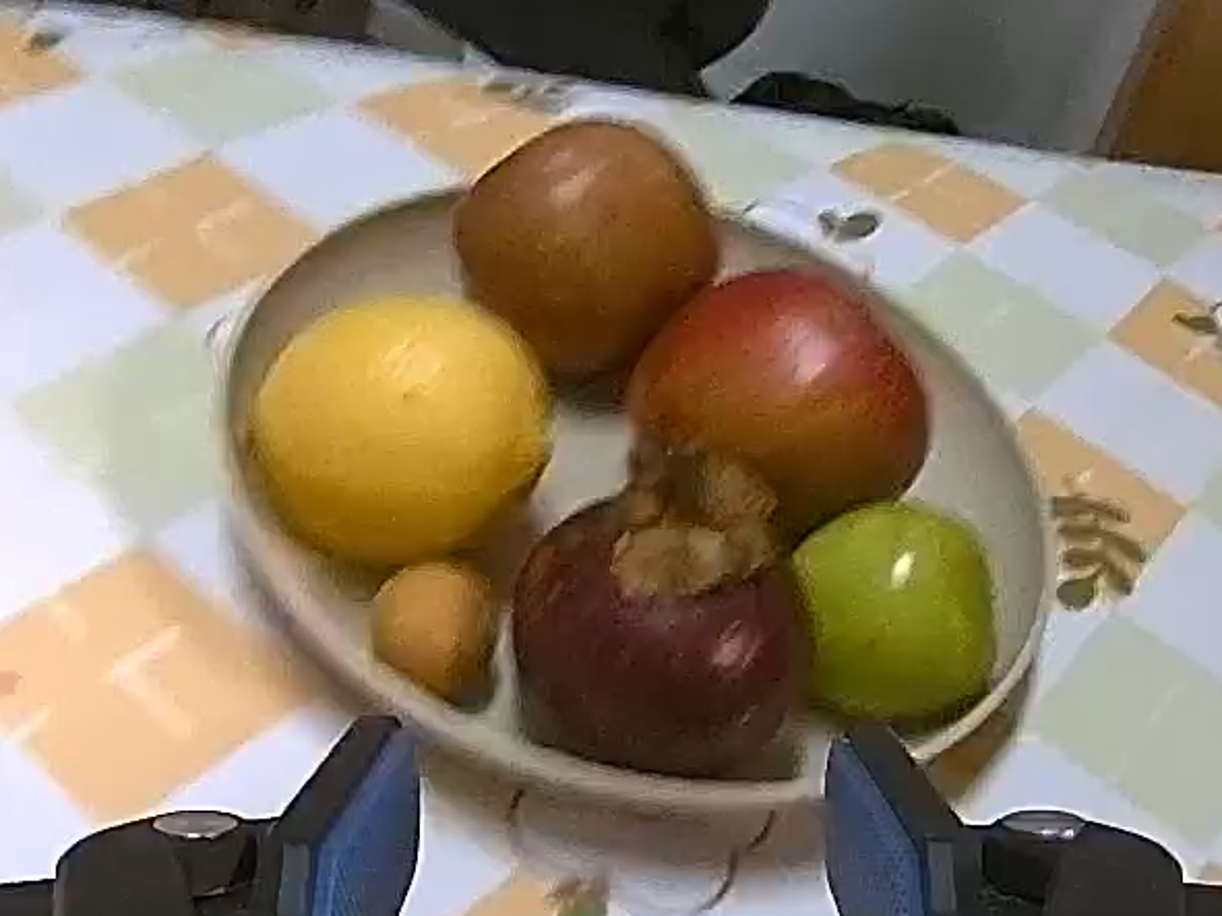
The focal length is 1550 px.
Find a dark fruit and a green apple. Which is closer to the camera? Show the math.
Dark fruit: at (660, 629), depth ~ 27.2 cm
Green apple: at (902, 611), depth ~ 30.5 cm
Comparison: 27.2 < 30.5
Answer: dark fruit
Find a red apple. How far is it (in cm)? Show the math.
Position in the image: (786, 377)
Edges: (675, 315), (914, 475)
Size in the image = sqrt((914 - 675)**2 + (475 - 315)**2) = 288 px
True size ~ 6.3 cm
Distance = focal length * true size / size in the image = 1550 * 6.3 / 288 = 33.9 cm
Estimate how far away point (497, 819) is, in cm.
29.3
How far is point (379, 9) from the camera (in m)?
1.35
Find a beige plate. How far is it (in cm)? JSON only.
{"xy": [385, 255], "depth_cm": 38.2}
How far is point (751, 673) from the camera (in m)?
0.28
